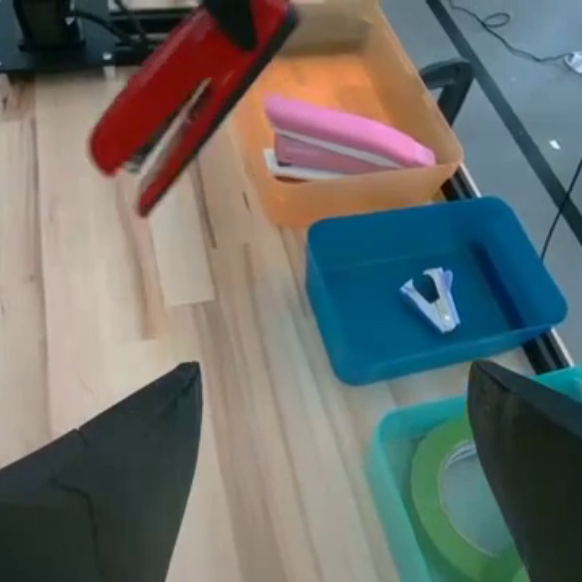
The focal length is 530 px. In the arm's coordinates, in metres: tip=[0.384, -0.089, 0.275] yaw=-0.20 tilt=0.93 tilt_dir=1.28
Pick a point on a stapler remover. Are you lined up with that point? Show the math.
Stapler remover: pixel (435, 298)
Where the gripper would land if lowered vertically: (255, 548)
Error right in the image ≈ 0.150 m
Error up in the image ≈ 0.201 m
Image right, in the arm's axes = (cos(yaw), sin(yaw)) = (cos(-0.20), sin(-0.20)) = (0.980, -0.199)
Image up, in the arm's axes = (-sin(yaw), cos(yaw)) = (0.199, 0.980)
Move = error right × image right + error up × image up = 0.150 × (0.980, -0.199) + 0.201 × (0.199, 0.980) = (0.187, 0.167) m
New position = tip + move = (0.384, -0.089) + (0.187, 0.167) = (0.571, 0.078) m
Distance to move = √(0.187² + 0.167²) = 0.251 m
Lined up (within 0.02 m)? 0.251 ≥ 0.02, so no
